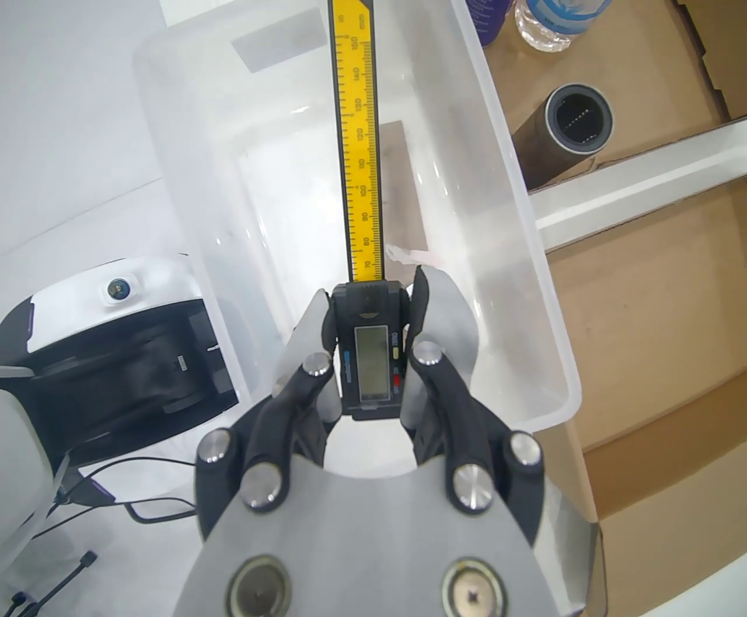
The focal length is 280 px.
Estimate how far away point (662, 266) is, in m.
0.252
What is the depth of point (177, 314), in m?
0.699
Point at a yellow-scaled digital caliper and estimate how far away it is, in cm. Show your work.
Position in the image: (356, 174)
Edge pixels: (338, 141), (378, 138)
Apparent size = √((378 − 338)² + (141 − 138)²) = 40 px
True size ≈ 1.5 cm
Distance from the camera = focal length × true size ÷ apparent size = 280 × 1.5 ÷ 40 = 10.5 cm
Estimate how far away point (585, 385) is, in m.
0.259
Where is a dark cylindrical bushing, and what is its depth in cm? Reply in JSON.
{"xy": [569, 131], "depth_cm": 19.6}
